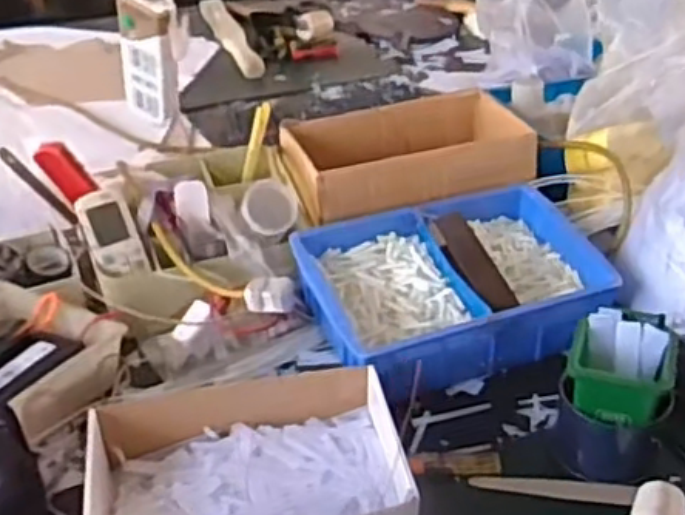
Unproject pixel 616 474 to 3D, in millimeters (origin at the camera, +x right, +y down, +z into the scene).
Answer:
(238, 188, 746)

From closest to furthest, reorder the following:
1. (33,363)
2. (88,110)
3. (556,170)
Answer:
(33,363) → (556,170) → (88,110)

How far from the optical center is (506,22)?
1515mm

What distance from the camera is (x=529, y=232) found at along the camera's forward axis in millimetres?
998

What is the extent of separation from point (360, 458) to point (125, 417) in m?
0.203

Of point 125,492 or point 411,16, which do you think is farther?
point 411,16

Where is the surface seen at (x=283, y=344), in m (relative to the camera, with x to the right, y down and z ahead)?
(-0.060, 0.090, 0.926)

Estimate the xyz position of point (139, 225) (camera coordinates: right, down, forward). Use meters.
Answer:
(-0.206, -0.031, 0.953)

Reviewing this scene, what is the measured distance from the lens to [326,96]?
1.499 meters

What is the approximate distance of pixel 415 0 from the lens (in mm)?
1913

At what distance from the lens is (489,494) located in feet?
2.430

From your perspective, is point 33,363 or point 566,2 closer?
point 33,363

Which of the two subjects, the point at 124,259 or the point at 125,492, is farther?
the point at 124,259

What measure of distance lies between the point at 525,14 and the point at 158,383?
36.61 inches

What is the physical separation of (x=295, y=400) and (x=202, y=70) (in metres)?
0.913

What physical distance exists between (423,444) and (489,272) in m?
0.184

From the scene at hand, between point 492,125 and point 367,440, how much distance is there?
50.2cm

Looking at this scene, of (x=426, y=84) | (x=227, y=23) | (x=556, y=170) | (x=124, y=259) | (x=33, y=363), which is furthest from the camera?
(x=227, y=23)

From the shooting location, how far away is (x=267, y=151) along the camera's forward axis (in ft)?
3.490

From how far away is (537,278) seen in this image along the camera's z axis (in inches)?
36.67

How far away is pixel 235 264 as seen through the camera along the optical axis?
3.138 ft

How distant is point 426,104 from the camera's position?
1124 mm

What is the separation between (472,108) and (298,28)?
2.019 ft
